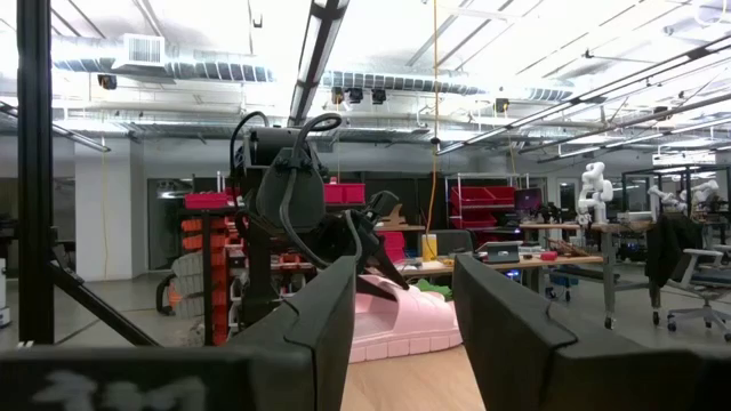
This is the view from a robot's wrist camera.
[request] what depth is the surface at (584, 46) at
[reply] 4.13 m
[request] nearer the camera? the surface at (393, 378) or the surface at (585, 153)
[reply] the surface at (393, 378)
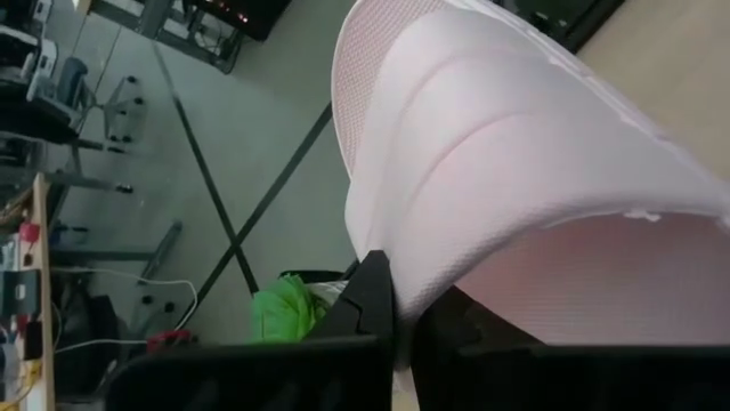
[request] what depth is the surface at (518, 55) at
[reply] 0.11 m
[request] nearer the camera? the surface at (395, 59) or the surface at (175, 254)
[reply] the surface at (395, 59)
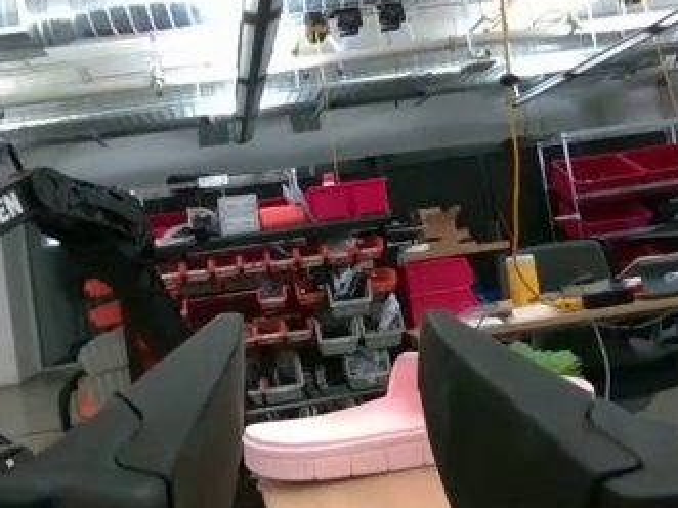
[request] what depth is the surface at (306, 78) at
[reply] 4.97 m
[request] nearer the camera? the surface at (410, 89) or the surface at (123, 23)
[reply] the surface at (123, 23)
